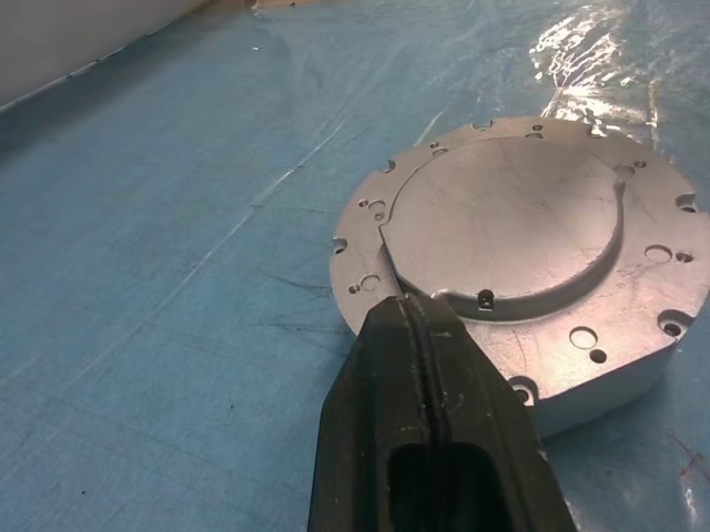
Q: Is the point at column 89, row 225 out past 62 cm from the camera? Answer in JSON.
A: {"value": false}
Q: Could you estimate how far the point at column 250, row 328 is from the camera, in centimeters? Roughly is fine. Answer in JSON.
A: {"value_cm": 16}
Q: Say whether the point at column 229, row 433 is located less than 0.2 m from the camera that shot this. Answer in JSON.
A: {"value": true}
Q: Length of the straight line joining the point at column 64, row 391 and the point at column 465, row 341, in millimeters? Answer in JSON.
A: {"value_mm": 156}
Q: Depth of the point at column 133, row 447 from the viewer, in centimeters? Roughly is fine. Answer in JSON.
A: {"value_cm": 14}
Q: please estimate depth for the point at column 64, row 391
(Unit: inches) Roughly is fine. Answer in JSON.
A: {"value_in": 6}
